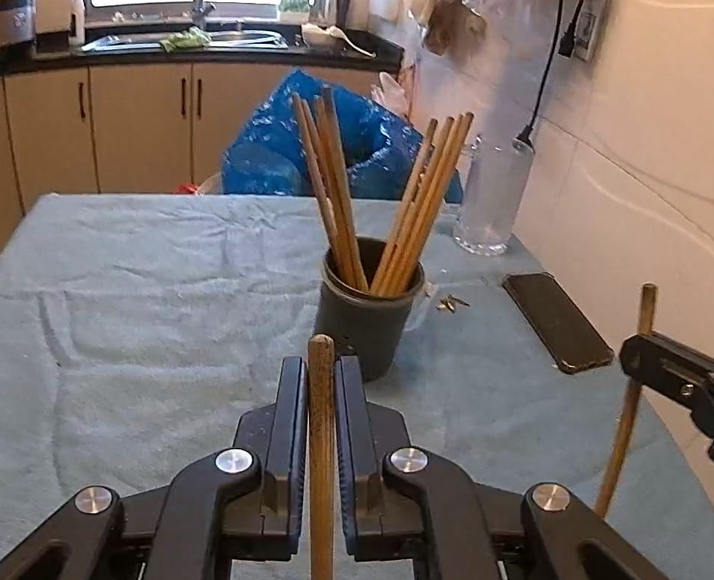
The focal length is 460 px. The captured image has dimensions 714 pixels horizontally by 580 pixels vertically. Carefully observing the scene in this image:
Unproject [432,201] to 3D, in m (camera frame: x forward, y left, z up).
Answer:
(0.358, -0.061, 0.070)

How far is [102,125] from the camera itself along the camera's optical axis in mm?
1317

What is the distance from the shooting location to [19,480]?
0.783 feet

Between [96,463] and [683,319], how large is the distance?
2.102 feet

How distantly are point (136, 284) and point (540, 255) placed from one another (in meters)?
0.665

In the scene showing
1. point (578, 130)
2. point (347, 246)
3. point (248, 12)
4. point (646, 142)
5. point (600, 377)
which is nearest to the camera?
point (347, 246)

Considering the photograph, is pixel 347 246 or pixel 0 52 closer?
pixel 347 246

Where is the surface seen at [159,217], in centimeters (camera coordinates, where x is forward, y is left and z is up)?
(54.7, 25.5, 9.2)

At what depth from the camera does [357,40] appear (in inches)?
64.15

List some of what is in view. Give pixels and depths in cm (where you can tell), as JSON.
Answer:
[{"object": "single chopstick", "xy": [322, 463]}, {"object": "dark grey holder cup", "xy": [371, 326], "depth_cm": 35.0}, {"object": "light blue cloth", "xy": [146, 322], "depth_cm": 39.7}]

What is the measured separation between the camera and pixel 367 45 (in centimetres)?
156.0

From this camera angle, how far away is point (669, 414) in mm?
491

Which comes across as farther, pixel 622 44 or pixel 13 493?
pixel 622 44

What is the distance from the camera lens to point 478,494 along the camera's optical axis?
7.3 centimetres

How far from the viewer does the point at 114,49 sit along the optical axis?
1.204 m

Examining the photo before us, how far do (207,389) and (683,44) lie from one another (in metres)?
0.675

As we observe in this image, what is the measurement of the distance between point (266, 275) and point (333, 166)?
0.188 m

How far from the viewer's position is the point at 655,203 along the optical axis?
1.697 feet
